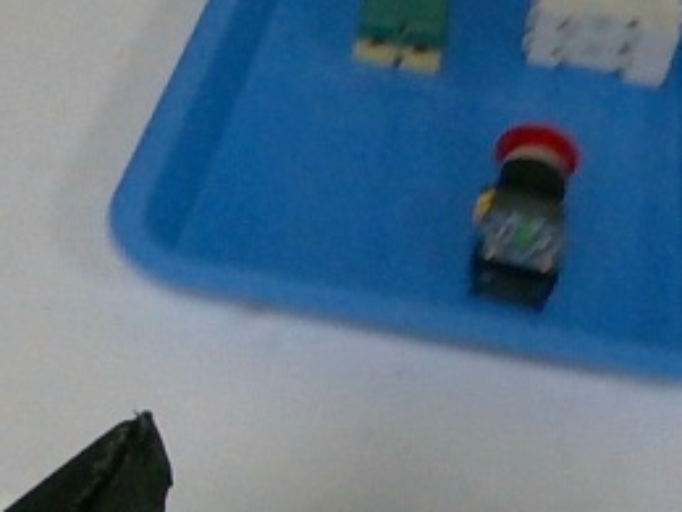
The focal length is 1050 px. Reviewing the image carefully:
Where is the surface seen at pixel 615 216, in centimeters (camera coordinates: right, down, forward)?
(12.5, -1.8, 46.7)

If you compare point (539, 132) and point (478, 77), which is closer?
point (539, 132)

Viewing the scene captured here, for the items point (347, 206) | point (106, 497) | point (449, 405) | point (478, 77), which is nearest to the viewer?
point (106, 497)

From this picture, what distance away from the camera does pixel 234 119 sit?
489mm

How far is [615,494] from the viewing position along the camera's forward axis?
0.38 meters

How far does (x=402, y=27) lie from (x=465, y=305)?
0.15m

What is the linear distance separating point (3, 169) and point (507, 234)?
216mm

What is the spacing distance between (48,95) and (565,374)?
264 millimetres

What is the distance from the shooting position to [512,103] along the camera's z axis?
20.01 inches

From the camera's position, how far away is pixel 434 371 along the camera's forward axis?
1.352 ft

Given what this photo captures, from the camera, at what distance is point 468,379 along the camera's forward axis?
411 mm

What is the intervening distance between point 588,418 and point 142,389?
0.17 meters

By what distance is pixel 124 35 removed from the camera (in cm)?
52.2

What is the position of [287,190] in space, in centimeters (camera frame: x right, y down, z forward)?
(-2.2, -2.9, 46.5)

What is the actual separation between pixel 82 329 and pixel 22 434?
4.7cm

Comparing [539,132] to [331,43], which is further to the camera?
[331,43]

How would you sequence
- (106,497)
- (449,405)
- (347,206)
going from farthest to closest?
(347,206), (449,405), (106,497)

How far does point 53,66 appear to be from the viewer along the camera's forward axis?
0.51 meters

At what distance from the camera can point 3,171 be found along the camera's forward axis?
1.522ft

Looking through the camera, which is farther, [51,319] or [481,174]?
[481,174]

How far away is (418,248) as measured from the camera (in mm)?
449

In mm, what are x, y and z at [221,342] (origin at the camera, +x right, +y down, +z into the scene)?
(-45, 33, 416)

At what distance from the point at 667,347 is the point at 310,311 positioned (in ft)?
0.45
